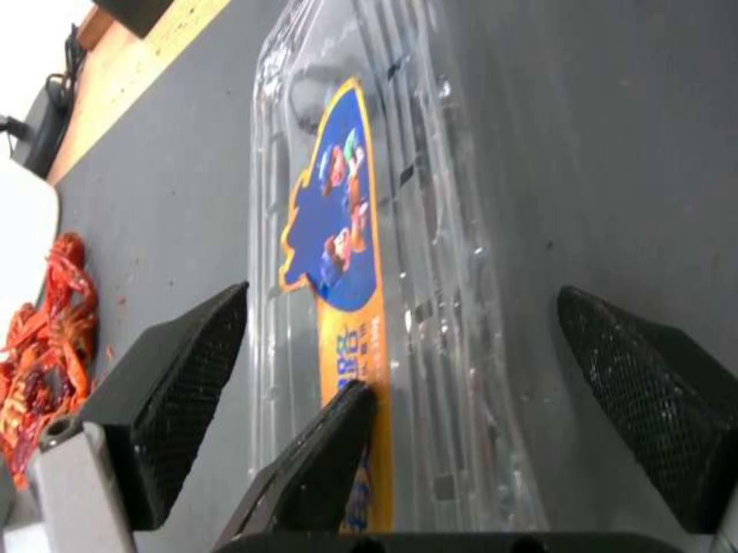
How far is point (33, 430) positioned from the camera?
29.7 centimetres

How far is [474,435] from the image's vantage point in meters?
0.131

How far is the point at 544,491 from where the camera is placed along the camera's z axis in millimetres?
119

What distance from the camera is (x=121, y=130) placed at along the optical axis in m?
0.424

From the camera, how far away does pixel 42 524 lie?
58 millimetres

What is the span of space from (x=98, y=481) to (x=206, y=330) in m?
0.035

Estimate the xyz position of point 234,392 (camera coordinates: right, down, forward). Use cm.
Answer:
(-7.6, 4.7, 21.2)

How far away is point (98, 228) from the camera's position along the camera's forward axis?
391 mm

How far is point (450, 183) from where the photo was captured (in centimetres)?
15.8

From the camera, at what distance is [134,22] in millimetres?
451

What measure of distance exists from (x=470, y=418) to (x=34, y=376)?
0.366m

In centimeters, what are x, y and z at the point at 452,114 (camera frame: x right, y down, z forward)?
(3.9, -5.8, 17.2)

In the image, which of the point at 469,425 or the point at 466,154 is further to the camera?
the point at 466,154

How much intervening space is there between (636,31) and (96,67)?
680mm

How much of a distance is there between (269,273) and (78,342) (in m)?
0.215

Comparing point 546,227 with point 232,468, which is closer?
point 546,227

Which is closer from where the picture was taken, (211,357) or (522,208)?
(211,357)

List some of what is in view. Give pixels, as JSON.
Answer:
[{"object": "container", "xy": [430, 253]}]
